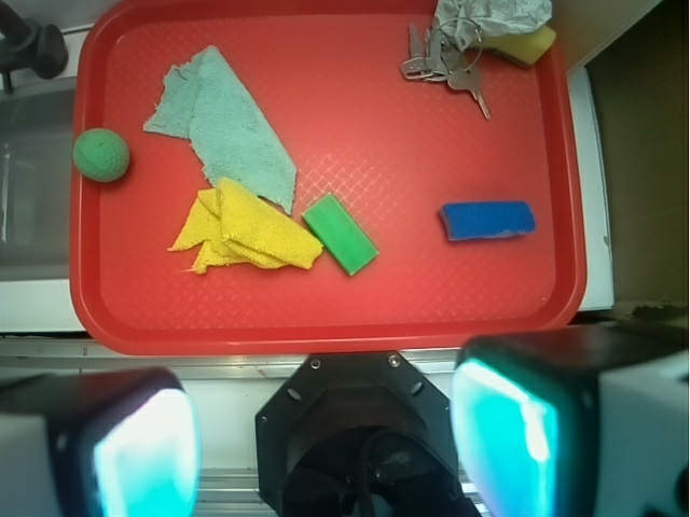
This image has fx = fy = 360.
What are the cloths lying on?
A red plastic tray
The green block at (x=340, y=232) from the pale teal cloth at (x=220, y=120), distance? (Unit: m) Digits only.
0.13
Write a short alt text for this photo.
A robot gripper's view of a red tray holding cloths, sponges, a ball and a bunch of keys.
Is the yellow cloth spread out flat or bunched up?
Bunched up
